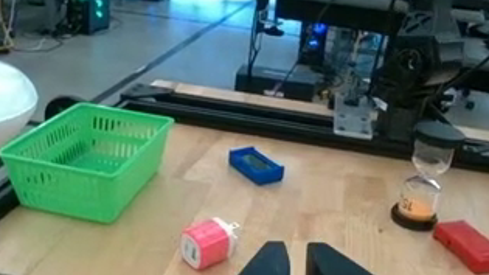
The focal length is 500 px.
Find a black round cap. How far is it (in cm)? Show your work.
Location: (438, 134)
Edges: (414, 129), (463, 139)
Apparent size = sqrt((463 - 414)**2 + (139 - 129)**2) = 50 px
True size ~ 4.4 cm
Depth = focal length * true size / apparent size = 500 * 4.4 / 50 = 44.0 cm
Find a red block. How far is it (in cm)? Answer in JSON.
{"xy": [480, 254], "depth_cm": 43.4}
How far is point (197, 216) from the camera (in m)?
0.47
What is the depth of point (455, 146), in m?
0.46
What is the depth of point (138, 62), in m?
3.53
